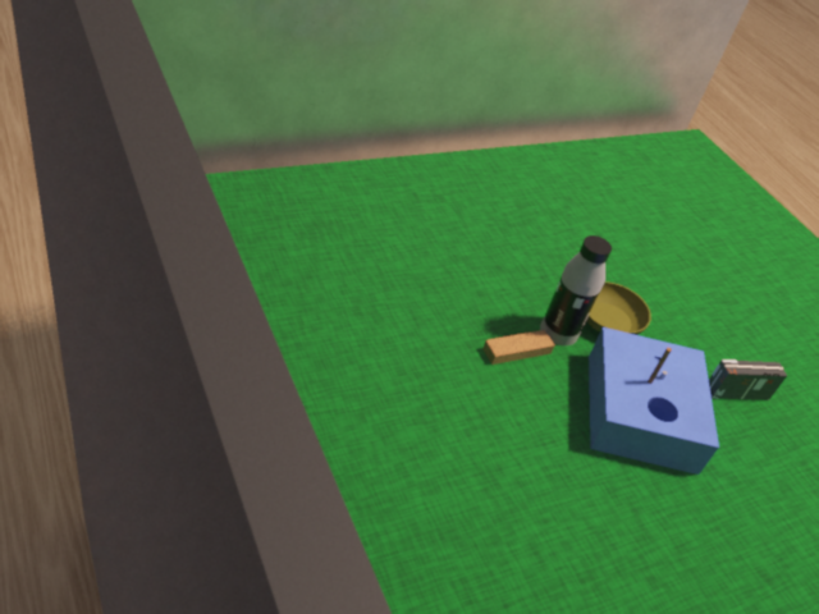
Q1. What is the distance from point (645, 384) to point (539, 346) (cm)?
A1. 11.9

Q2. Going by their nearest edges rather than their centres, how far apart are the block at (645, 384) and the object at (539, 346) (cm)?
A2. 4.3

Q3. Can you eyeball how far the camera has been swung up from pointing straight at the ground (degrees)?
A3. 47

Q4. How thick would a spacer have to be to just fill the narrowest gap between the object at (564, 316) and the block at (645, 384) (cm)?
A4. 2.2

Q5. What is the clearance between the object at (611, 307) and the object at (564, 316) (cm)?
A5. 0.6

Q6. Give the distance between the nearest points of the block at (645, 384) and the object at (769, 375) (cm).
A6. 2.1

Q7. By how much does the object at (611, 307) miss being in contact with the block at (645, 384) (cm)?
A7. 2.3

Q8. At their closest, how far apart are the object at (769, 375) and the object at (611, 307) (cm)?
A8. 8.6

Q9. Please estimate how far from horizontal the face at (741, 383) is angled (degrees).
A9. 90

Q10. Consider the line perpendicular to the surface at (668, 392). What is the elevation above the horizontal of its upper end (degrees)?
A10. 89

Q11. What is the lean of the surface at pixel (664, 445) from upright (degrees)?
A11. 0

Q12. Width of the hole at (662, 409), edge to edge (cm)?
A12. 3.2

